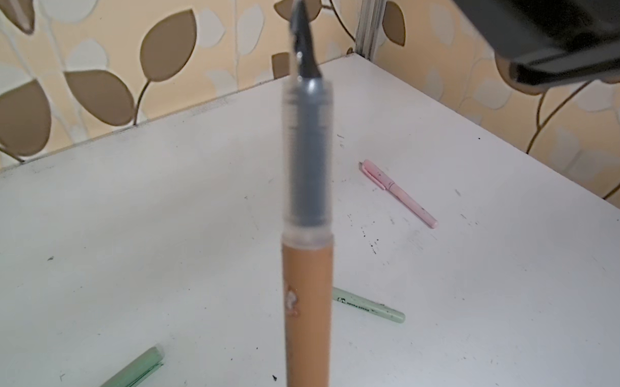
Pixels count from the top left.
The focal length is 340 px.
- Guess how far point (286,299) is from the lens.
- 7.4 cm.
- Guess how far point (290,275) is from the lens.
- 7.2 cm.
- Guess how far point (57,53) is from the lens.
- 46.7 cm.
- Guess how far point (523,197) is from the lens.
- 48.9 cm.
- Guess how far point (280,47) is from the lens.
- 68.6 cm.
- Guess how far point (326,283) is from the lens.
- 7.3 cm.
- How far away from the viewer does point (163,346) sit?
- 30.8 cm.
- Estimate the real-world distance between point (290,275) and point (57,53).
- 54.5 cm.
